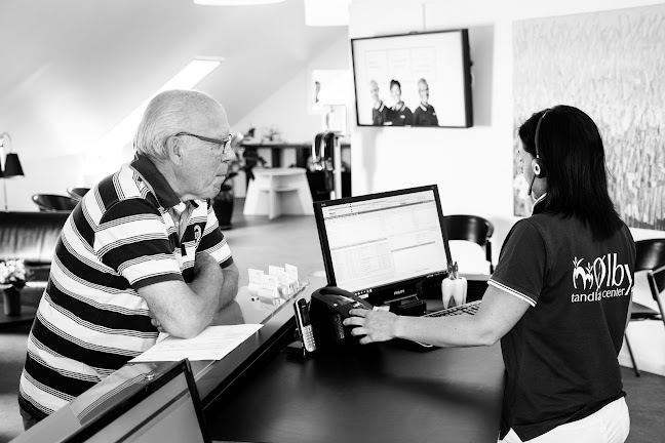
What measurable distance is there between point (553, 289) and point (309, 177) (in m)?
11.3

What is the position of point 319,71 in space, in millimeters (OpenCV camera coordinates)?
(-229, -2679, 14055)

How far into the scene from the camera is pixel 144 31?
29.3 feet

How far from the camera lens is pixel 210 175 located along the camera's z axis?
214 cm

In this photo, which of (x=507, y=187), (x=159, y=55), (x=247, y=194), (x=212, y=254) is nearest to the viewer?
(x=212, y=254)

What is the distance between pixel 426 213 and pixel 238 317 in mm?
906

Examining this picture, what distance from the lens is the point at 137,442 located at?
1148mm

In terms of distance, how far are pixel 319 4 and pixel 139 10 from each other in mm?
2360

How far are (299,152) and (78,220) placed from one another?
463 inches

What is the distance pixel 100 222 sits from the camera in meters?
1.95

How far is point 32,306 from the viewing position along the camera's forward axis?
5434mm

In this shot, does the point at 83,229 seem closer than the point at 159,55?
Yes

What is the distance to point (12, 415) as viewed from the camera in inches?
176

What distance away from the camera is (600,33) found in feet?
16.1

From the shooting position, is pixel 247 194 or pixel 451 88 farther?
pixel 247 194

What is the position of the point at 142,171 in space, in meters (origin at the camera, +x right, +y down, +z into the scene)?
(-0.49, -0.13, 2.04)

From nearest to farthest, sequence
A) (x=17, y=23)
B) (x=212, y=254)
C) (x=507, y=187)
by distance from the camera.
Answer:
1. (x=212, y=254)
2. (x=507, y=187)
3. (x=17, y=23)

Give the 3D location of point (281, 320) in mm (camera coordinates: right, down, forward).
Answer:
(-156, 303, 2416)

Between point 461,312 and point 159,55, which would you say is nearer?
point 461,312

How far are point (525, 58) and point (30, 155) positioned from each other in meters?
6.90

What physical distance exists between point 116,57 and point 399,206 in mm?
7219

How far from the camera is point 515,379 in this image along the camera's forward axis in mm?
2031

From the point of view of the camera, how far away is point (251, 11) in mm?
10305
